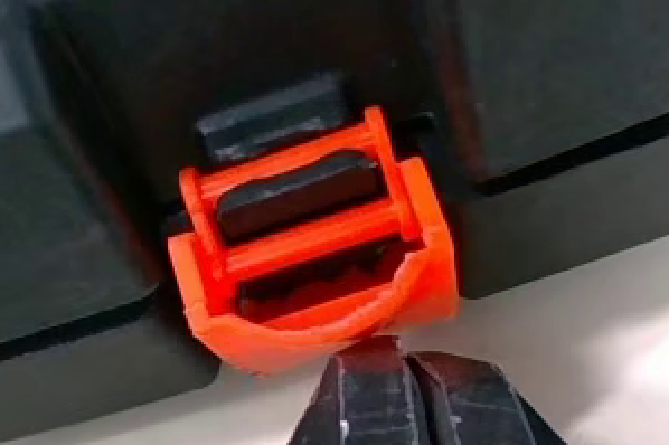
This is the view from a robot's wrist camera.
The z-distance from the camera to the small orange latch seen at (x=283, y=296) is 9.3 cm.
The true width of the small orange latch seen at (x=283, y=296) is 2.7 cm.
